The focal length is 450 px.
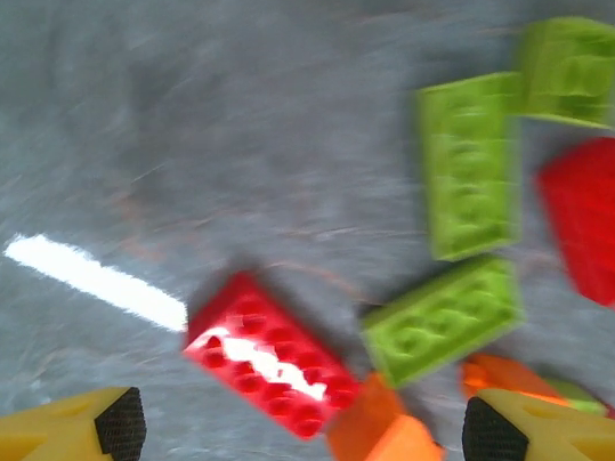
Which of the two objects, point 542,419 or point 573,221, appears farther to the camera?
point 573,221

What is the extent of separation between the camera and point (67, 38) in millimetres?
132

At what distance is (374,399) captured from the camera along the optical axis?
0.186m

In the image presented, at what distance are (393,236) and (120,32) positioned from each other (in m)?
0.118

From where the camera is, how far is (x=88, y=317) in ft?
0.508

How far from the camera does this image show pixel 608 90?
0.162 meters

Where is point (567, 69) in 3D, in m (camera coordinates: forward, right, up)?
(0.157, 0.090, 0.056)

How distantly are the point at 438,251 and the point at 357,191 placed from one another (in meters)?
0.039

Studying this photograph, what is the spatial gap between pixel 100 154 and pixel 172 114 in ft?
0.086

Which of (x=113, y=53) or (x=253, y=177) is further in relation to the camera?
(x=253, y=177)

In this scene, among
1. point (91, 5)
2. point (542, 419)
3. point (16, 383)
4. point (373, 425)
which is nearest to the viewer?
point (542, 419)

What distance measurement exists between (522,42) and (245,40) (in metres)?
0.102

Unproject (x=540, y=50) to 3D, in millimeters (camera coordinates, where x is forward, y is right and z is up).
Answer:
(156, 80, 62)

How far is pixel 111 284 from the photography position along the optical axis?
0.154 metres

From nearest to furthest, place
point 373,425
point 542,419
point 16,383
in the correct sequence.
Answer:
1. point 542,419
2. point 16,383
3. point 373,425

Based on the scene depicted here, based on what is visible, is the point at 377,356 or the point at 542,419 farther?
the point at 377,356

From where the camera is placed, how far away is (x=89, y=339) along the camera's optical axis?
15.7 cm

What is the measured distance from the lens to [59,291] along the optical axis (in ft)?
0.492

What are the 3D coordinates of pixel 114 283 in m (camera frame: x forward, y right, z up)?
(0.154, -0.067, -0.019)

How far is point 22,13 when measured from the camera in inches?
5.00

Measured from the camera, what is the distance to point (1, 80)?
0.426 feet

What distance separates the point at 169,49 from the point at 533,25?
0.129 metres

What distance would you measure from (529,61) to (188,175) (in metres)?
0.126
